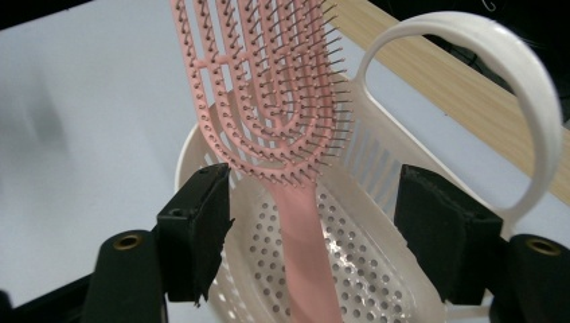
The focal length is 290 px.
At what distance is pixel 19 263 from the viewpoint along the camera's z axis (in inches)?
8.44

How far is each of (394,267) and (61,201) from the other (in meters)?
0.265

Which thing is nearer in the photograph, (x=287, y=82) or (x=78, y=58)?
(x=287, y=82)

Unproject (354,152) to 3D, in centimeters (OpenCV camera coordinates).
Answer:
(4.4, -0.5, 18.3)

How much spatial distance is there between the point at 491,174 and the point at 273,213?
0.180 m

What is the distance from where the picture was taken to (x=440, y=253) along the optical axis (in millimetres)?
78

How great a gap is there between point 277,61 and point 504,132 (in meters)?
0.244

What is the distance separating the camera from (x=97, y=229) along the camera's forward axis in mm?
225

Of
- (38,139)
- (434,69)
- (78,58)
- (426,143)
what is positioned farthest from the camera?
(78,58)

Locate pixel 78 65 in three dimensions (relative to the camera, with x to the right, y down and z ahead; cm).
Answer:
(-23.4, -10.9, 32.9)

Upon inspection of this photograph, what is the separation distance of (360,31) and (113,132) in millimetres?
294

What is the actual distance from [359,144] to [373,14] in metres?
0.274

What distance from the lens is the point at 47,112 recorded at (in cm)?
29.3

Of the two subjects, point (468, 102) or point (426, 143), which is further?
point (468, 102)

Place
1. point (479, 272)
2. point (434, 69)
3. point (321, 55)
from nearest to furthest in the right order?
point (479, 272) → point (321, 55) → point (434, 69)

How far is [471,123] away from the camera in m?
0.269

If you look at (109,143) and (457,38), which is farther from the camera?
(109,143)

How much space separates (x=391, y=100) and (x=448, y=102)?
0.186 ft

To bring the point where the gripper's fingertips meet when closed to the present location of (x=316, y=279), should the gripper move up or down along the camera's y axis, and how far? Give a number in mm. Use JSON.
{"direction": "down", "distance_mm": 51}

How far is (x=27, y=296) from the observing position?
0.202m

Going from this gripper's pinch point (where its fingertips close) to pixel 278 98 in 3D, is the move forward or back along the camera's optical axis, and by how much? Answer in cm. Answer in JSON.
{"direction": "forward", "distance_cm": 2.3}

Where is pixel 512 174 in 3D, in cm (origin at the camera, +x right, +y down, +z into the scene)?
(18.5, 1.1, 23.5)

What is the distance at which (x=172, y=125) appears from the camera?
27.6 centimetres

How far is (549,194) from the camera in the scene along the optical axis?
22.5 centimetres

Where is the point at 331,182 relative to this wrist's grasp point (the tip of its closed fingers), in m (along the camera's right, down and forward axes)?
(0.027, 0.010, 0.114)

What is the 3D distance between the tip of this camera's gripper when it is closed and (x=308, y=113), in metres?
0.038

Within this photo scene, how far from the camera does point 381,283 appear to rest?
0.635ft
